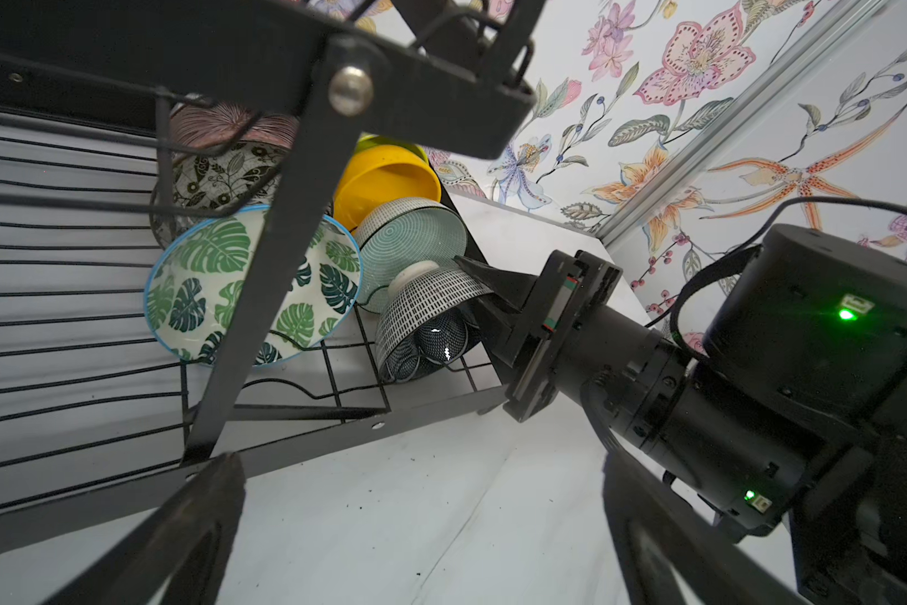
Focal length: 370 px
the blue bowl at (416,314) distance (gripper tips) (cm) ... 15.5
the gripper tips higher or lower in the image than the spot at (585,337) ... lower
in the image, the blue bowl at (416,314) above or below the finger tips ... above
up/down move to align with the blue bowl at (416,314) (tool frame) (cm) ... 5.2 down
